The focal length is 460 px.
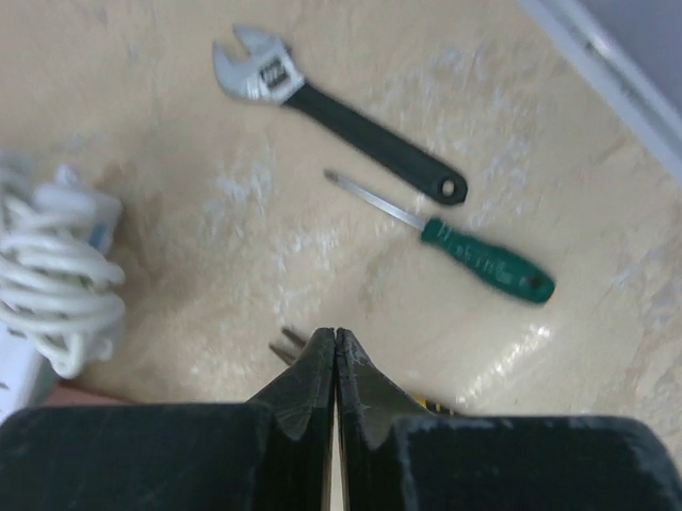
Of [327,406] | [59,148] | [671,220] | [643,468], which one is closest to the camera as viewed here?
[643,468]

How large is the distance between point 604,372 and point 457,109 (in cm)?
19.7

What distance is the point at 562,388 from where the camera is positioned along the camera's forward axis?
299 mm

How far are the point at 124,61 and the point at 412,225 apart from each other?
227mm

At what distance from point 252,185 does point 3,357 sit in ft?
0.558

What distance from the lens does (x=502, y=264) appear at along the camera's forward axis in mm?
290

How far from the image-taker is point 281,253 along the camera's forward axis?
0.310 metres

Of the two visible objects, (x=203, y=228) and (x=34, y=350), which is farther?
(x=203, y=228)

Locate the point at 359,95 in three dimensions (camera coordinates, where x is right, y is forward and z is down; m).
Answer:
(0.012, 0.307, -0.106)

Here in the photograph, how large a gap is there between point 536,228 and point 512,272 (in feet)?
0.120

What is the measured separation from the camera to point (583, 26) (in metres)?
0.320

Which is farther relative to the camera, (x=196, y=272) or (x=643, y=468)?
(x=196, y=272)

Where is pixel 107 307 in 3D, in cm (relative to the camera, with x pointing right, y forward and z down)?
(-11.4, 22.4, 2.5)

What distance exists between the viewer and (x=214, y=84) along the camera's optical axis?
1.028 ft

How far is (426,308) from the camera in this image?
0.305m

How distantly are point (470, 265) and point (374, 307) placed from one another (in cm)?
6.7

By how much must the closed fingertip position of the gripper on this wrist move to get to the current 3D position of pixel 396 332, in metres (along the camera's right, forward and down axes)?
(0.039, 0.158, 0.023)

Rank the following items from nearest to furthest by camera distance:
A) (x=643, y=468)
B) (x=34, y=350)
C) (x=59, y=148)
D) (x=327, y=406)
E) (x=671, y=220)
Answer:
(x=643, y=468) < (x=327, y=406) < (x=34, y=350) < (x=671, y=220) < (x=59, y=148)

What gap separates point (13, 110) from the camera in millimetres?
321

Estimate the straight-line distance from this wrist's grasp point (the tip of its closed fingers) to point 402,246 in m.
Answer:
0.167

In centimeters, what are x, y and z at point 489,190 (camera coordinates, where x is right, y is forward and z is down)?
(9.7, 30.3, -4.3)

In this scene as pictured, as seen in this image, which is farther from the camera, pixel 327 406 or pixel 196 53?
pixel 196 53

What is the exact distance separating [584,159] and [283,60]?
8.12 inches

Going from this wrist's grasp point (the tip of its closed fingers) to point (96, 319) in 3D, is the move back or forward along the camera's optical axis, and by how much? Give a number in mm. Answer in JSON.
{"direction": "forward", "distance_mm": 71}

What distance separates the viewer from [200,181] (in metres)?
0.313

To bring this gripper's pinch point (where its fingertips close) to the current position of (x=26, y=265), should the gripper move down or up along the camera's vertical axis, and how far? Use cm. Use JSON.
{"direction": "up", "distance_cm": 2.4}

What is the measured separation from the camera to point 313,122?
30.9cm
